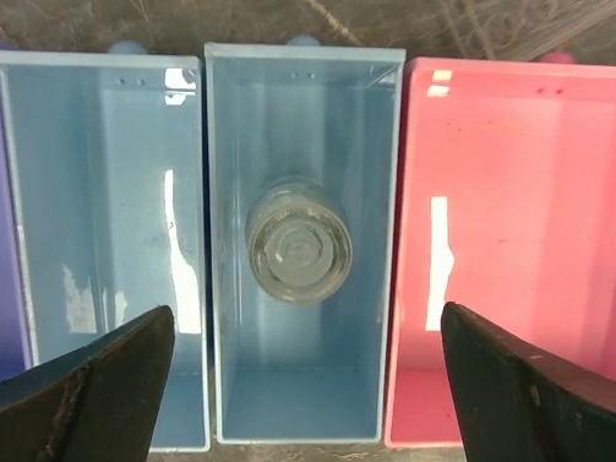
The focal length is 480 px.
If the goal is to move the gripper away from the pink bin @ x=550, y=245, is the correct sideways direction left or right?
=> left
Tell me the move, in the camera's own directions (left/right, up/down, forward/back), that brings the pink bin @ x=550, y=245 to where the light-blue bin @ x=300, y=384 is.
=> 141 millimetres to the left; 76 millimetres down; 8 millimetres back
